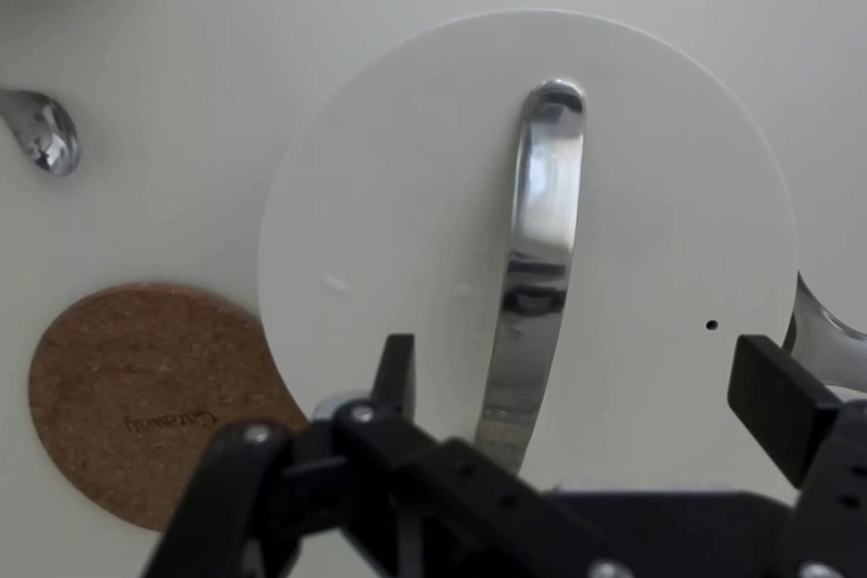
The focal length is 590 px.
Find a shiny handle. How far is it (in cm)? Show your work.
Location: (547, 183)
Edges: (505, 271), (568, 280)
Size in the image = √((568 − 505)² + (280 − 271)²) = 64 px
Actual size ≈ 1.9 cm
Depth = focal length × actual size ÷ size in the image = 590 × 1.9 ÷ 64 = 17.5 cm
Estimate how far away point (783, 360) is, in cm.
13.9
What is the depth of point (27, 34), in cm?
31.2
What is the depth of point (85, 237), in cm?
34.7
